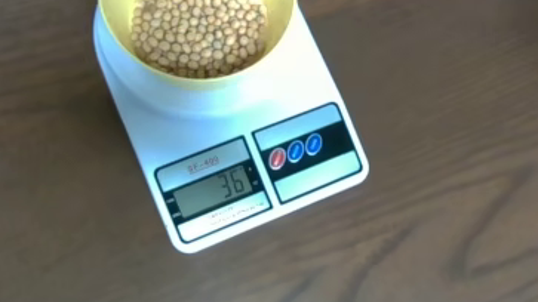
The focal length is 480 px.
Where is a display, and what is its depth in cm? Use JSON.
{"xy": [214, 191], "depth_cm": 33.0}
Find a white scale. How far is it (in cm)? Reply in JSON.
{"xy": [246, 147], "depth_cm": 33.5}
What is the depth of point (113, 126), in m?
0.350
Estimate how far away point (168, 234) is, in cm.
34.0
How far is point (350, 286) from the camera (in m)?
0.347
